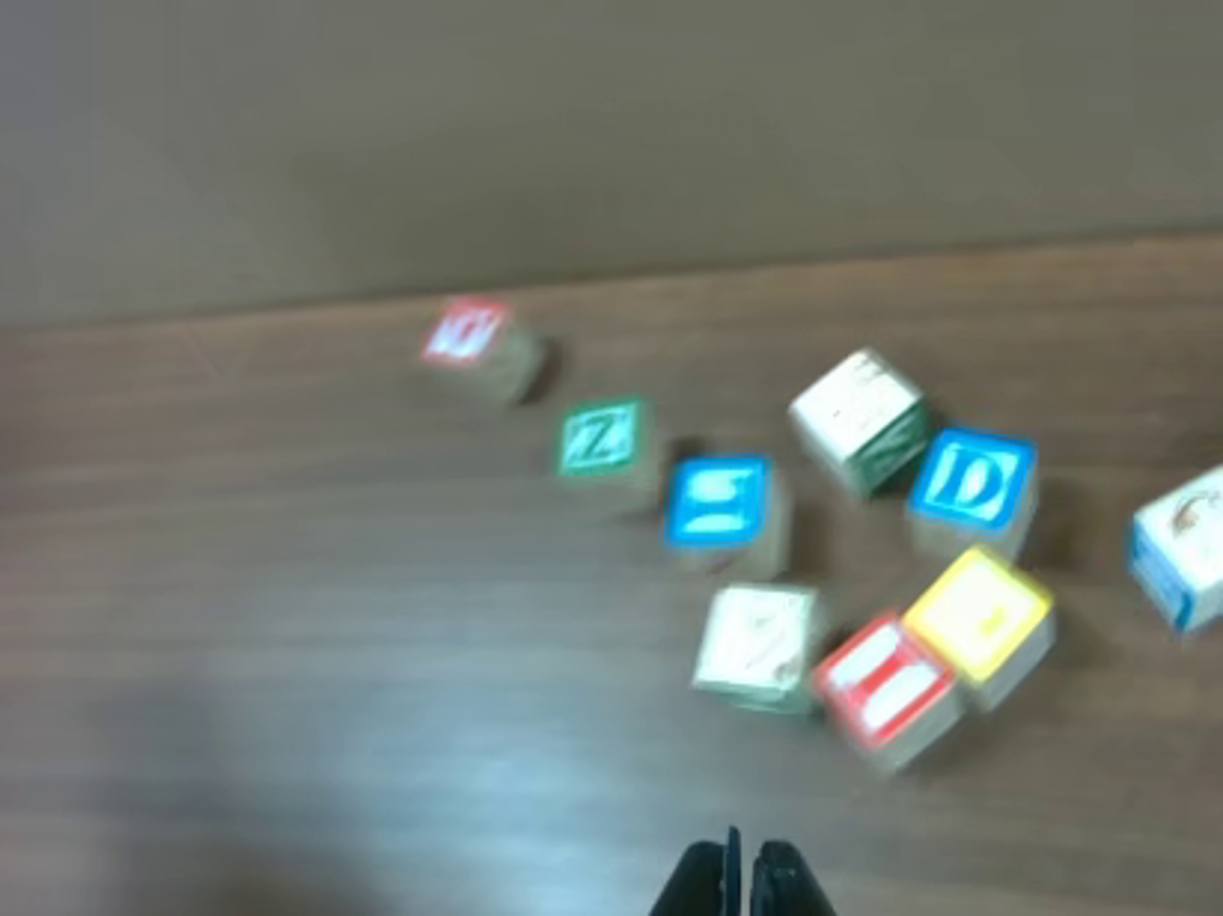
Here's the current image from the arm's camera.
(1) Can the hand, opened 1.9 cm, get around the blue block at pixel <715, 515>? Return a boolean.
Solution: False
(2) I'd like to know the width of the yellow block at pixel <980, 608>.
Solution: Maybe 2.8 cm.
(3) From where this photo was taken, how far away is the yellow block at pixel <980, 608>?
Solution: Roughly 26.9 cm from the viewpoint.
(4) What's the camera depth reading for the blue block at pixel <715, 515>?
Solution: Around 31.0 cm.
